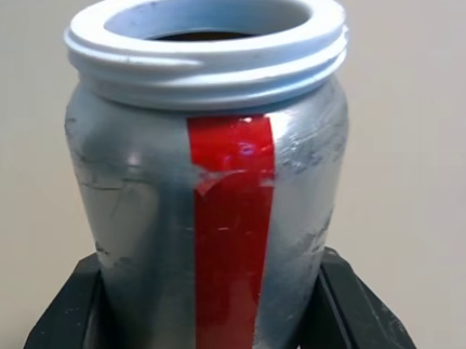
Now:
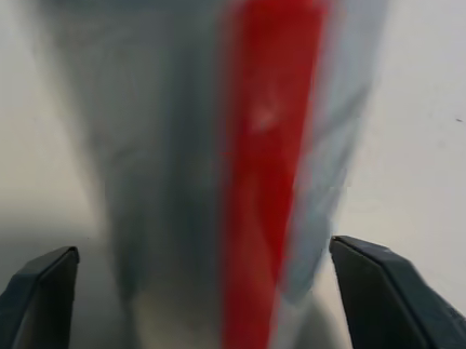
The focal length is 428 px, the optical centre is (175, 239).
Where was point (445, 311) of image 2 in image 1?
on the gripper
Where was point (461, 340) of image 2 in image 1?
on the gripper
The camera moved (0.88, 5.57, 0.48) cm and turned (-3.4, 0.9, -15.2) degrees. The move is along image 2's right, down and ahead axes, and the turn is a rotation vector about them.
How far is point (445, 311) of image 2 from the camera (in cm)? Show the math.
Match in image 1: it moves with the camera, so can't triangulate
Depth by eye: about 8.2 cm
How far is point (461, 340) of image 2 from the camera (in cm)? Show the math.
Match in image 1: it moves with the camera, so can't triangulate
Depth by eye: about 7.4 cm
